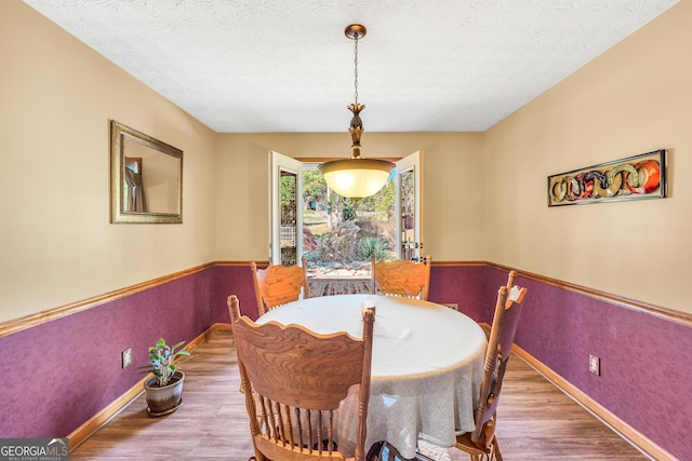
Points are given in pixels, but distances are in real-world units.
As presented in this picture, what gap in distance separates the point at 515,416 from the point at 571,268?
1.18m

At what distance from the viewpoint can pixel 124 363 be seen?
2.26 meters

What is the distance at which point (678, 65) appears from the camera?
1.60 m

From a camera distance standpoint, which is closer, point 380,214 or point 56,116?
point 56,116

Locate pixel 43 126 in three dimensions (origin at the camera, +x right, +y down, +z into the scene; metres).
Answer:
(-1.66, -0.57, 1.68)

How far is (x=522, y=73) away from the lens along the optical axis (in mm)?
2326

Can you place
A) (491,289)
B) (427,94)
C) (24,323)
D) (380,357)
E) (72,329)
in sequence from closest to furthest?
1. (380,357)
2. (24,323)
3. (72,329)
4. (427,94)
5. (491,289)

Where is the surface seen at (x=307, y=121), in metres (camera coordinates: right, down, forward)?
(-0.42, -1.21, 3.37)

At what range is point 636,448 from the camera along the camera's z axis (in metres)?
1.80

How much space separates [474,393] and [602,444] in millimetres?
1300

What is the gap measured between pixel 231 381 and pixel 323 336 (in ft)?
7.01

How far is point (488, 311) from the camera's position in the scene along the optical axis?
12.0 feet

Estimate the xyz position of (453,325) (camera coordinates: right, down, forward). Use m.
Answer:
(0.58, 0.52, 1.65)

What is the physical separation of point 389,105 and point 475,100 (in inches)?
30.9

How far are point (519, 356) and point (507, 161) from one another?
202 centimetres

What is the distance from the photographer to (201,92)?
265 centimetres

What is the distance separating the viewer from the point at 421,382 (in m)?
1.13

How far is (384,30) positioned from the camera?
5.89ft

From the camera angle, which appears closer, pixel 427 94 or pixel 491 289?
pixel 427 94

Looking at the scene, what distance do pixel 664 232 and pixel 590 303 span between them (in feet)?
2.34

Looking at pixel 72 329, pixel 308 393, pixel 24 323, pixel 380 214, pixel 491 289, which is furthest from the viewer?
pixel 380 214

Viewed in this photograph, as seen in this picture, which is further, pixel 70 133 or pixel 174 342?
pixel 174 342

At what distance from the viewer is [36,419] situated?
5.36ft
